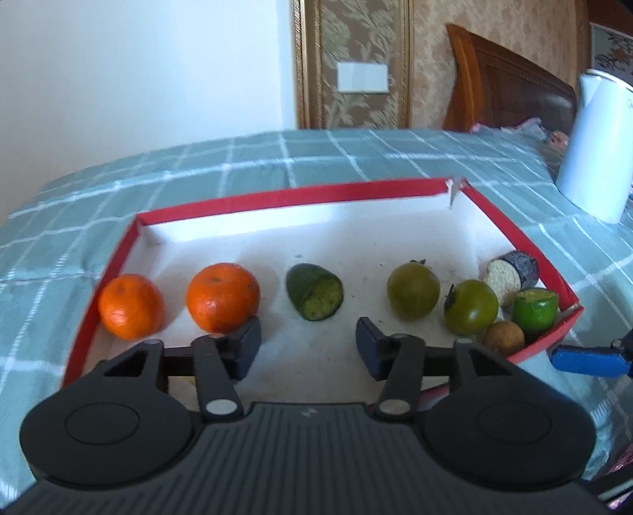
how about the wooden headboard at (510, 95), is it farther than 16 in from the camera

yep

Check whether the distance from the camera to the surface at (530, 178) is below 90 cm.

yep

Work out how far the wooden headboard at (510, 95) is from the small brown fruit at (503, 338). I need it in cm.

136.1 cm

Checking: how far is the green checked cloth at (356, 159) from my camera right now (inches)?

16.3 in

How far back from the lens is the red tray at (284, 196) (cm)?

25.5 cm

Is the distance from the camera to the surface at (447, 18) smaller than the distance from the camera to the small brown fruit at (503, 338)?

nope

